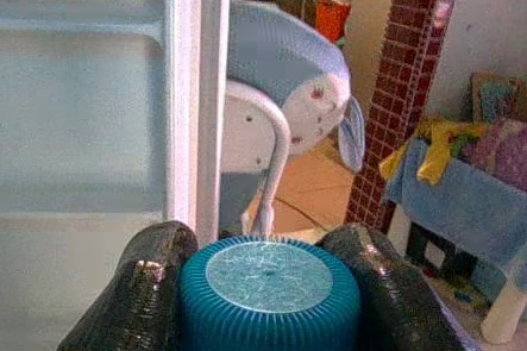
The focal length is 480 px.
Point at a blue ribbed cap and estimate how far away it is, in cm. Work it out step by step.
Location: (270, 305)
Endpoints: (182, 325), (356, 325)
Apparent size = 356 - 182 = 174 px
Actual size ≈ 2.6 cm
Distance = focal length * actual size / apparent size = 480 * 2.6 / 174 = 7.2 cm
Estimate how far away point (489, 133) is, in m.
1.227
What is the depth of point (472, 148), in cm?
127.4
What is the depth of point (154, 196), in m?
0.548
